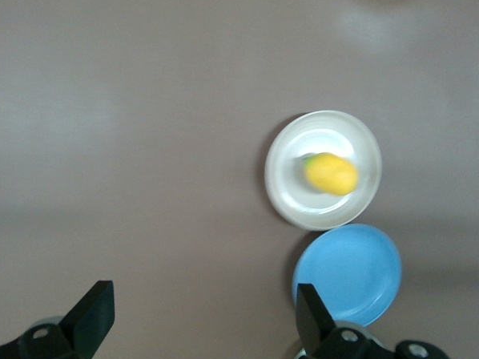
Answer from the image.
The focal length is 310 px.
axial distance tip to the lemon (centimetres) ... 31.2
required lateral move for the lemon ... right
up/down move to align with the lemon (tool frame) (centimetres; use signs: + is down) ... -4.6
